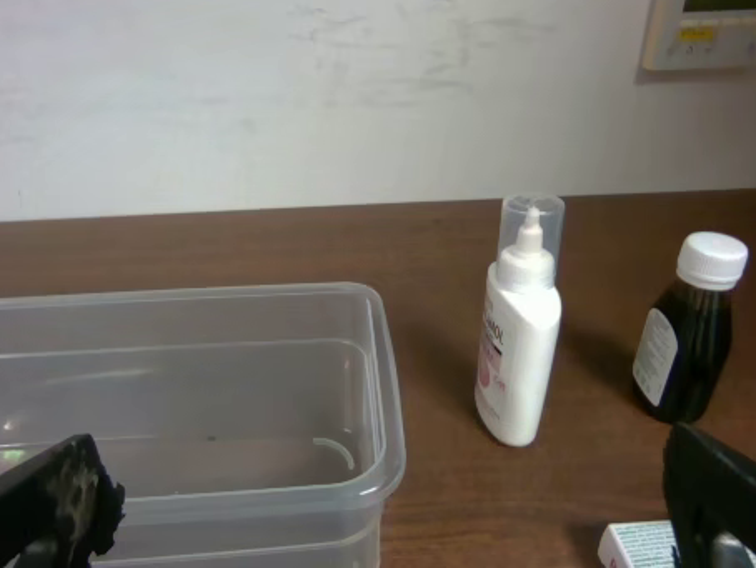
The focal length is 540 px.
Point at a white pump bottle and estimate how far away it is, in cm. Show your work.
Location: (520, 338)
Edges: (483, 324), (559, 333)
Size in the image = √((559 - 483)² + (333 - 324)²) = 77 px
True size ≈ 4.0 cm
Distance from the camera = focal length × true size / size in the image = 540 × 4.0 / 77 = 28.1 cm
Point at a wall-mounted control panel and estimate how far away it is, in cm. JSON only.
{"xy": [743, 15], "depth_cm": 53.6}
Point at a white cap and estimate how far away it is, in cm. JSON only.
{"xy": [711, 262], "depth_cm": 27.9}
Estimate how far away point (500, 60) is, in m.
0.55
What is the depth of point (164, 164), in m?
0.60
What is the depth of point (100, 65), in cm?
54.3
